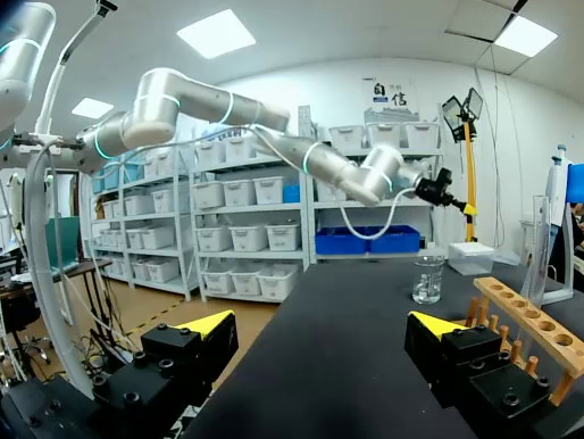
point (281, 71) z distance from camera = 8 feet
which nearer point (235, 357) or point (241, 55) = Point (235, 357)
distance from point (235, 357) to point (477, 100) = 9 feet
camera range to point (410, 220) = 7 feet
